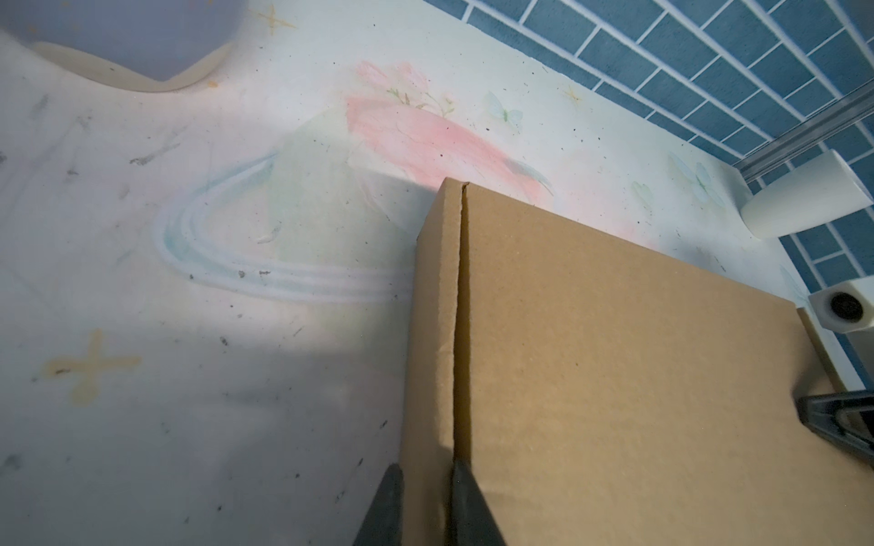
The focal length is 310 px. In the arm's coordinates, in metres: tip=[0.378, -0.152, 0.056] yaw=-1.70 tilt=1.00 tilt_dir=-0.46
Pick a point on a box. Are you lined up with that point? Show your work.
Box: pixel (608, 374)
Going straight down, the gripper lands at: (427, 465)
Offset right in the picture ≈ 0.086 m
Offset up in the picture ≈ 0.031 m
Picture right, in the arm's axes = (cos(yaw), sin(yaw)) = (cos(-1.70), sin(-1.70)) = (-0.129, -0.992)
Picture up, in the arm's axes = (-sin(yaw), cos(yaw)) = (0.992, -0.129)
Move = offset right * picture right + offset up * picture up = 0.086 * (-0.129, -0.992) + 0.031 * (0.992, -0.129) = (0.020, -0.089) m
Goal = tip + move = (0.378, -0.152) + (0.020, -0.089) = (0.398, -0.241) m
Length of the move = sqrt(0.020^2 + (-0.089)^2) = 0.091 m
Lined up (within 0.02 m)? 0.091 >= 0.02, so no
